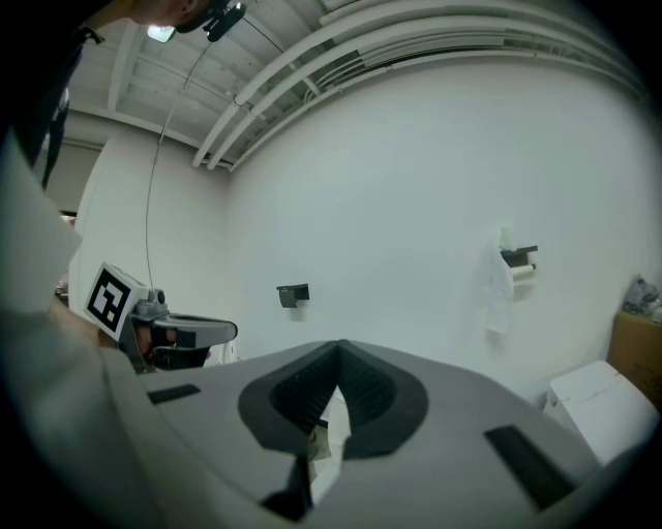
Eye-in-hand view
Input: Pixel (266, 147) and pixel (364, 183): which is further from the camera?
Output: Pixel (266, 147).
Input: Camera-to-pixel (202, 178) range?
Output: 139.8 centimeters.
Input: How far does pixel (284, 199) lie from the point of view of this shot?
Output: 109.5 centimeters.
